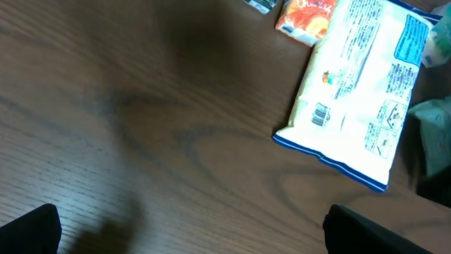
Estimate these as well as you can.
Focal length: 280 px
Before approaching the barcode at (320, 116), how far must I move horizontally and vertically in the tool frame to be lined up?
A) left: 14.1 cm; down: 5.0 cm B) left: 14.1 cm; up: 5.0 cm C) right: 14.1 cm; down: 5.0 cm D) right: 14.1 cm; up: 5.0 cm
C
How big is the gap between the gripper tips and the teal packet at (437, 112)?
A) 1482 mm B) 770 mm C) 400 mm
C
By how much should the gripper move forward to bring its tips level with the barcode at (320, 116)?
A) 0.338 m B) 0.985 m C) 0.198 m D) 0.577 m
C
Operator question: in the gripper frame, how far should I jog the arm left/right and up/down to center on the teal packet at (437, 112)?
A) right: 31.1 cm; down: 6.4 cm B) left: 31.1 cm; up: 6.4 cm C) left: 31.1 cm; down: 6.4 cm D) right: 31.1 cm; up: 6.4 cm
A
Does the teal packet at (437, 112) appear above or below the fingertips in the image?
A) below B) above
B
